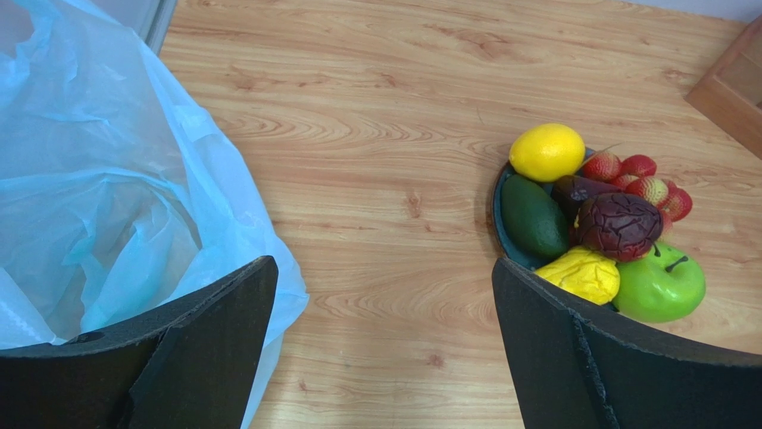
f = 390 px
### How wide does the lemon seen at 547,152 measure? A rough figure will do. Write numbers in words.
Three inches.

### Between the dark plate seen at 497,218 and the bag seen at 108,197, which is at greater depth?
The dark plate.

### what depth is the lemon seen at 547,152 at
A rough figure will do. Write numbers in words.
Sixteen inches.

